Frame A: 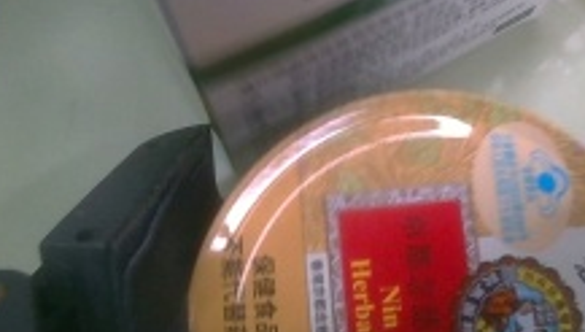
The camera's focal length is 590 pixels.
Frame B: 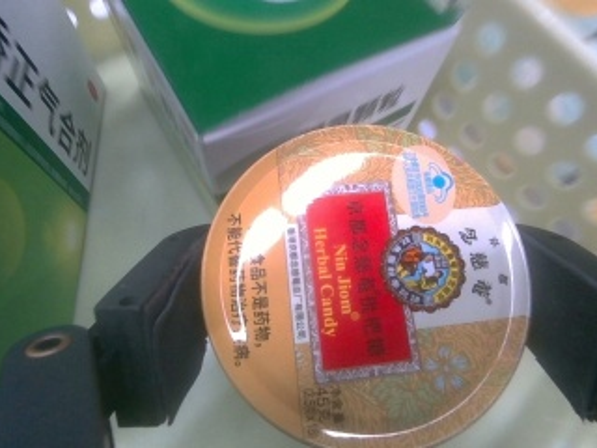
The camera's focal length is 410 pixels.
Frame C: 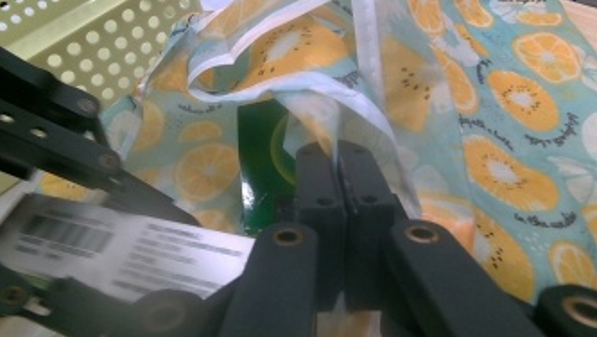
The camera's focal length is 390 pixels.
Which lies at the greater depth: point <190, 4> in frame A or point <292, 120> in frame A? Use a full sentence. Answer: Of the two, point <190, 4> in frame A and point <292, 120> in frame A, the farther is point <292, 120> in frame A.
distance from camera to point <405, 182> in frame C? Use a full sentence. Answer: Point <405, 182> in frame C is at a depth of 12.5 cm.
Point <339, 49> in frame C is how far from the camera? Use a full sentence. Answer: The estimated depth of point <339, 49> in frame C from the camera is 13.8 cm.
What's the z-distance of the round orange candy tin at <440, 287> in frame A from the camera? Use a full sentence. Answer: Seen from the camera, the round orange candy tin at <440, 287> in frame A lies at a depth of 7.2 cm.
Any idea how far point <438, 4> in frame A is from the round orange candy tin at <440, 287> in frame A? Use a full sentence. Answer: The actual distance between point <438, 4> in frame A and the round orange candy tin at <440, 287> in frame A is close to 4.5 cm.
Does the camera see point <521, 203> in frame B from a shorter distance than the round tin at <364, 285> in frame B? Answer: no
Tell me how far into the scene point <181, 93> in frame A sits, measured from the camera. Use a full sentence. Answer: Point <181, 93> in frame A sits 12.3 cm from the camera.
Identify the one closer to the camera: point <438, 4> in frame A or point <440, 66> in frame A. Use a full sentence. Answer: Checking point <438, 4> in frame A against point <440, 66> in frame A, the one with less depth is point <438, 4> in frame A.
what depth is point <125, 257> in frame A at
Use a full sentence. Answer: From the lens, point <125, 257> in frame A is about 6.4 cm away.
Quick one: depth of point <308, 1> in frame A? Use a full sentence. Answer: The distance between the camera and point <308, 1> in frame A comes out to 7.2 cm.
